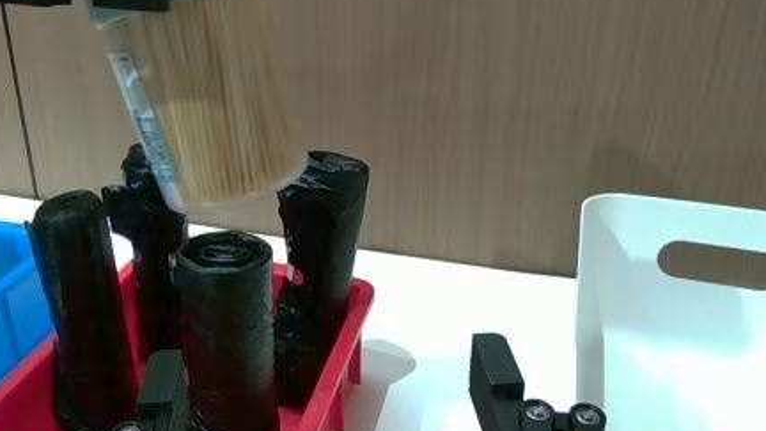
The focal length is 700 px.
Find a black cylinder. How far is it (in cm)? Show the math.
Location: (93, 392)
Opposite edges: (53, 318), (121, 308)
Size in pixels = √((121 - 53)² + (318 - 308)²) = 69 px
Actual size ≈ 3.7 cm
Distance from the camera = focal length × actual size / size in pixels = 700 × 3.7 / 69 = 37.5 cm
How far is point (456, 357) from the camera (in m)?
0.512
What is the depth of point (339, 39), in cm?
59.9
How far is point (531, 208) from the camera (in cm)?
60.0
